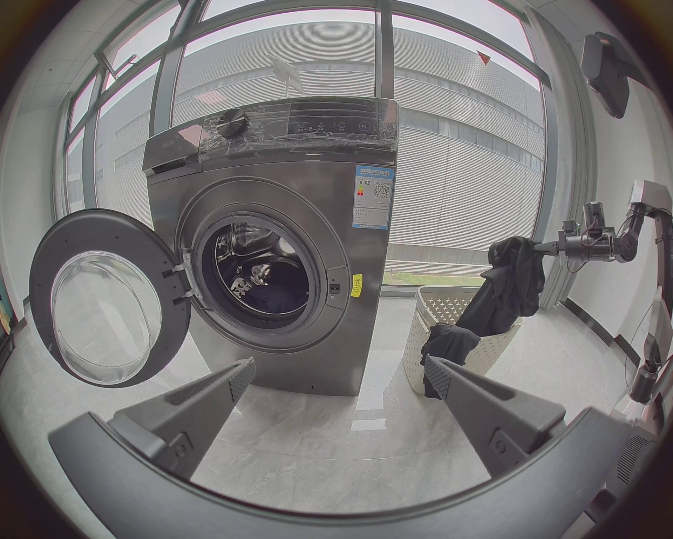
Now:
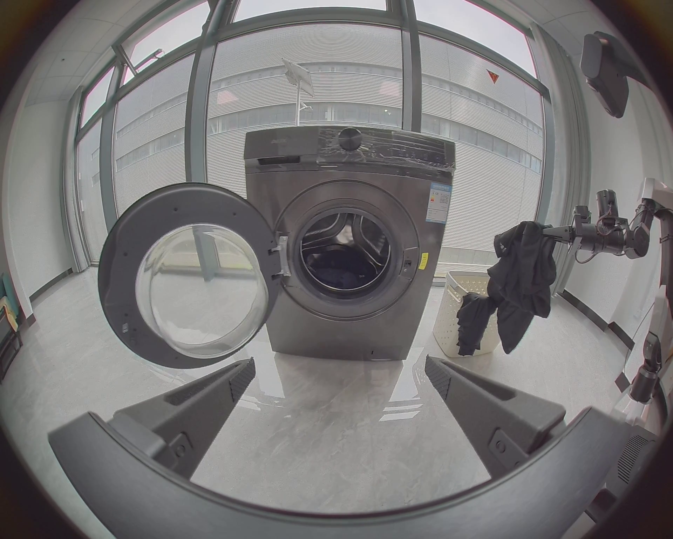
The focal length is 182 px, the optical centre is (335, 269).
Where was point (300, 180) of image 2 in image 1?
[189, 187]
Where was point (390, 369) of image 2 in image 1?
[337, 405]
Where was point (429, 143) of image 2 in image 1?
[350, 106]
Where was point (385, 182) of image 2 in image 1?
[283, 174]
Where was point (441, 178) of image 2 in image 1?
[371, 158]
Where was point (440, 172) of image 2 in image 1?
[367, 147]
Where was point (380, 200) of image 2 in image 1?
[282, 201]
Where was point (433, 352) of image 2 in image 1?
[400, 384]
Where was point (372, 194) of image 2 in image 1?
[270, 194]
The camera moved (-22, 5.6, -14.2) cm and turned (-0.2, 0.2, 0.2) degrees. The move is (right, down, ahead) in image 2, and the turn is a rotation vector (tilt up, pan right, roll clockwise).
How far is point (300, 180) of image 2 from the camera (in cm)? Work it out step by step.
In image 1: (189, 187)
Lens distortion: too large to triangulate
Depth ≈ 44.2 cm
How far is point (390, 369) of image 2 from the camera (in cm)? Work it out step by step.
In image 1: (337, 405)
Lens distortion: too large to triangulate
Depth ≈ 68.5 cm
